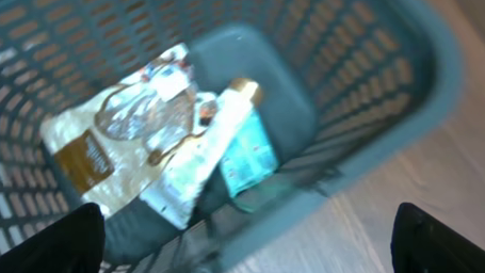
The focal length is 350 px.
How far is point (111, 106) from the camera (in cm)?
48.0
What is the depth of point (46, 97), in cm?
43.4
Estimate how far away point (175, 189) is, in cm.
44.9
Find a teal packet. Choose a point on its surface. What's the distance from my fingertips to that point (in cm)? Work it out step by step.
Where the fingertips would meet: pixel (239, 222), depth ≈ 9.5 cm
Teal packet: pixel (247, 162), depth ≈ 46.9 cm
Forward = object depth - fingertip depth = 46.9 - 9.5 = 37.4 cm
Right of the fingertips ≈ 0.7 cm
Down from the fingertips ≈ 5.1 cm
Total distance = √(forward² + right² + down²) = √(37.4² + 0.7² + 5.1²) = 37.8 cm
